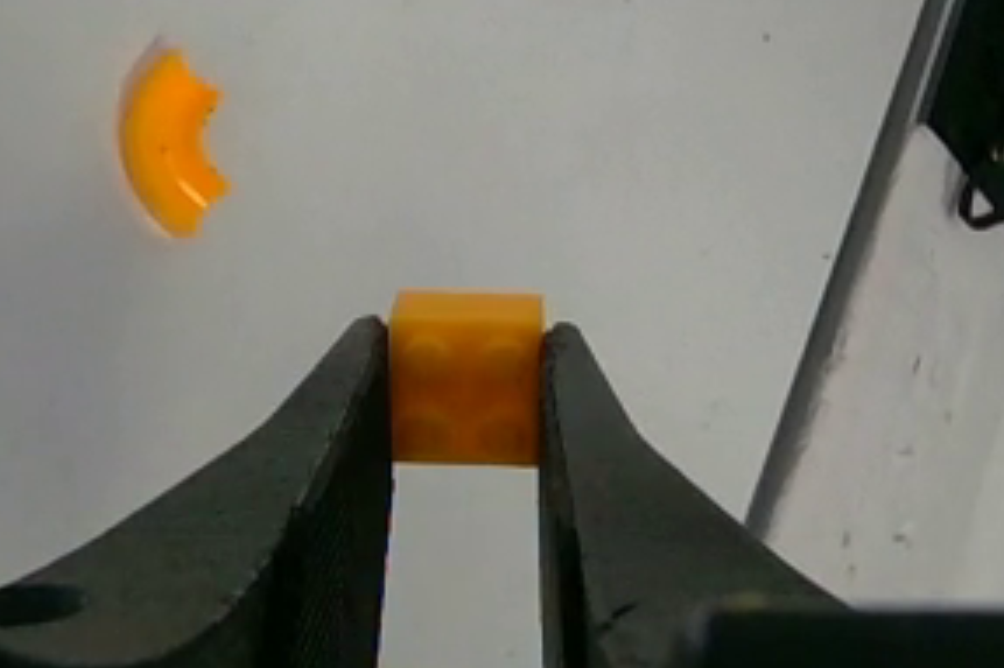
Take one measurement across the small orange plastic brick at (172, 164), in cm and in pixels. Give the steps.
True span ≈ 4.4 cm
Opposite edges: (163, 50), (178, 234)
Apparent span = √((178 − 163)² + (234 − 50)²) = 185 px
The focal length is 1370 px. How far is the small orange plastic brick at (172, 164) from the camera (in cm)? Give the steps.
Distance = focal length × true span / apparent span = 1370 × 4.4 / 185 = 32.6 cm
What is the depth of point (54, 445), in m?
0.30
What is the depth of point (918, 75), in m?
0.55
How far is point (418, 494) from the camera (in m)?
0.10
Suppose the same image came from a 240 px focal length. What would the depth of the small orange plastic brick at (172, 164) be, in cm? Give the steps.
Distance = focal length × true span / apparent span = 240 × 4.4 / 185 = 5.7 cm
